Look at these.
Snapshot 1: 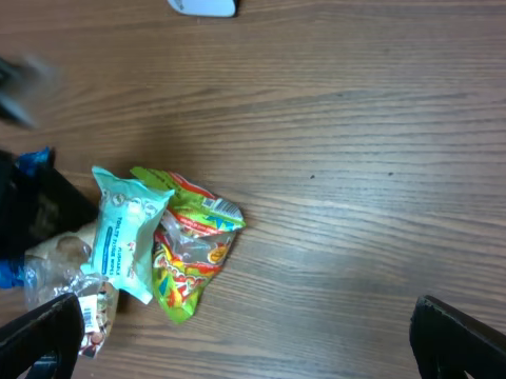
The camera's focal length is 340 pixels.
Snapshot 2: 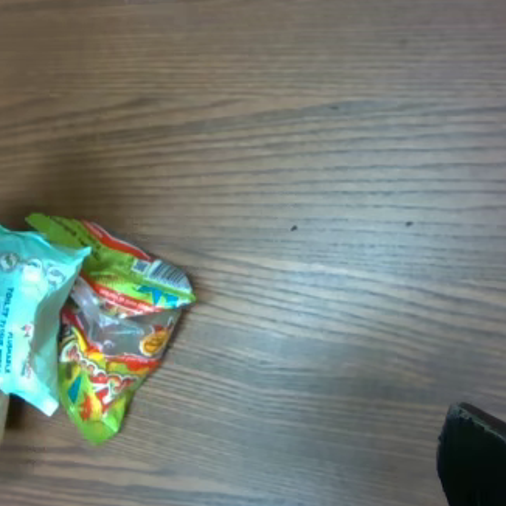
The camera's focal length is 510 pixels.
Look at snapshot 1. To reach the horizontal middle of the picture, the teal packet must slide right.
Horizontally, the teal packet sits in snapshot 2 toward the left.
